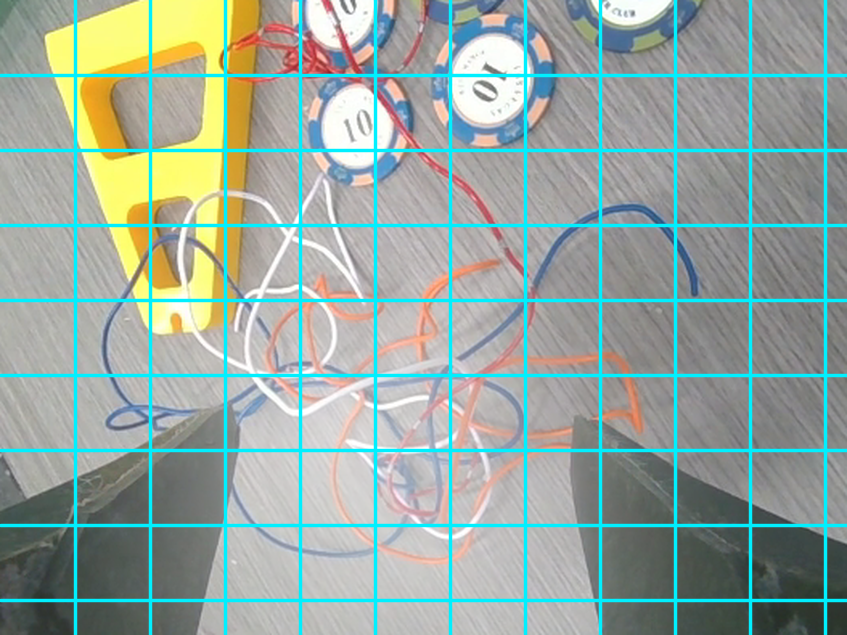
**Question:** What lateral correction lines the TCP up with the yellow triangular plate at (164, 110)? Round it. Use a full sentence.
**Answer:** I need to move sideways to line up with the yellow triangular plate at (164, 110), and the move is 4 inches left.

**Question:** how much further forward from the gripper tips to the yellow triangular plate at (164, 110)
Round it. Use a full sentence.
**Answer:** The forward distance from the fingertips along the gripper's axis to the yellow triangular plate at (164, 110) is 7 inches.

